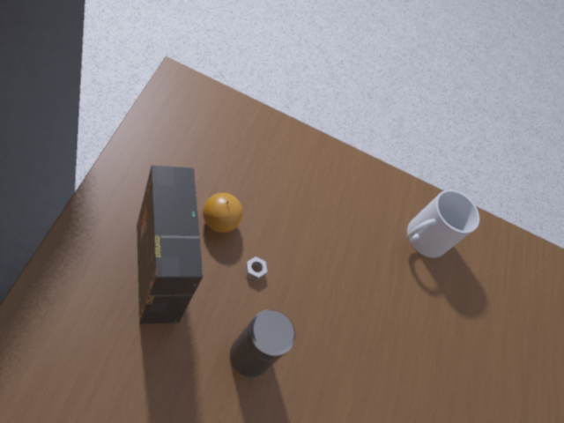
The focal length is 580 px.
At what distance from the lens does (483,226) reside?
119.1 centimetres

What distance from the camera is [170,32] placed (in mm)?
2423

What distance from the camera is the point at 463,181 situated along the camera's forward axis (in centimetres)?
254.8

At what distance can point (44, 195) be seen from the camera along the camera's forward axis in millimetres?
1414

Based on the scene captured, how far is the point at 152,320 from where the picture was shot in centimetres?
85.4

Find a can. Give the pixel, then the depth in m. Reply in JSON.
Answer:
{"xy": [262, 343], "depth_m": 0.778}

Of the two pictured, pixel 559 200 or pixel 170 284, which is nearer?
pixel 170 284

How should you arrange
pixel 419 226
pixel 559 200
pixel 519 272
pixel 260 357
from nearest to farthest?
pixel 260 357, pixel 419 226, pixel 519 272, pixel 559 200

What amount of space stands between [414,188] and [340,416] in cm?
50.1

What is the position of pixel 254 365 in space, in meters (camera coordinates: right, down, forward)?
(-0.040, 0.220, 0.823)

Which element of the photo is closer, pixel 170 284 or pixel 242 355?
pixel 170 284

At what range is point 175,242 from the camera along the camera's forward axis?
749mm

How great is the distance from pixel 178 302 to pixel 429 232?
0.493 metres

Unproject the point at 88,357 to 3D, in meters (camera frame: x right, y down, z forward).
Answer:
(-0.273, 0.206, 0.815)

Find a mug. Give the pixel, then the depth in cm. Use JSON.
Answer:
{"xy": [436, 230], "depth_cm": 104.2}

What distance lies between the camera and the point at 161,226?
2.474 ft

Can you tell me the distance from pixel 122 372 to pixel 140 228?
21.3cm

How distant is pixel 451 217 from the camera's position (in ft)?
3.662

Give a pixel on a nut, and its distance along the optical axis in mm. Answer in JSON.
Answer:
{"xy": [257, 263], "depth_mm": 967}

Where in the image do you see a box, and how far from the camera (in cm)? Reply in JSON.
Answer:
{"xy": [167, 245], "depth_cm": 74.4}

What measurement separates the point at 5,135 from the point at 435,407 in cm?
88.2
